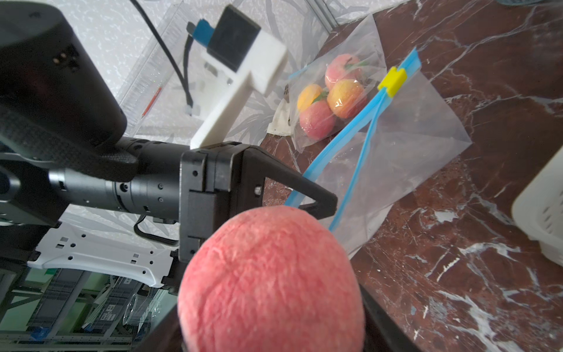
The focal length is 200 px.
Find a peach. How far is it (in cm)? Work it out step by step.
Pixel: (317, 120)
Edges: (309, 106), (326, 136)
Size in the image = √((326 − 309)² + (136 − 106)²) = 34 px
True size ≈ 6.8 cm
Depth = focal length × true size / size in the image = 200 × 6.8 / 34 = 40.0 cm
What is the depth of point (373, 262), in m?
0.269
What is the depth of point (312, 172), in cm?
15.2
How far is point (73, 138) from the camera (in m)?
0.109
